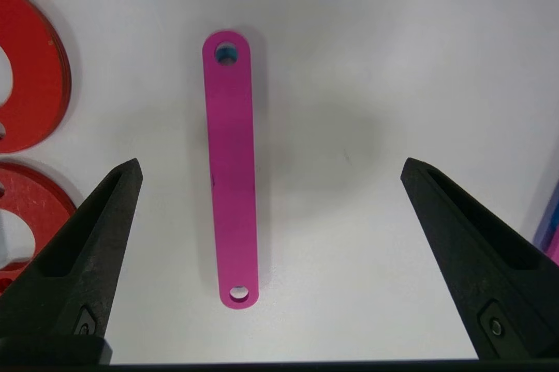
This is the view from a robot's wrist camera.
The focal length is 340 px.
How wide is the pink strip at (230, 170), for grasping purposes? 2.0 centimeters
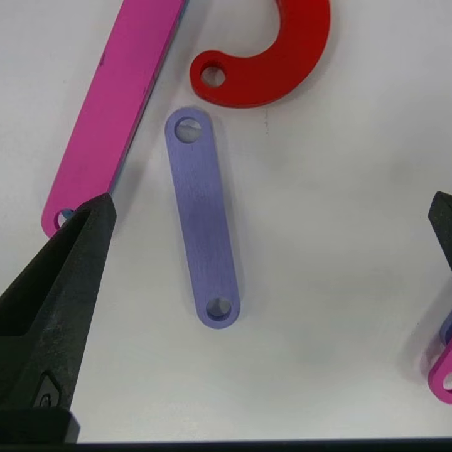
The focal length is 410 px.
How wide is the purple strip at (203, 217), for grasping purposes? 1.9 centimeters
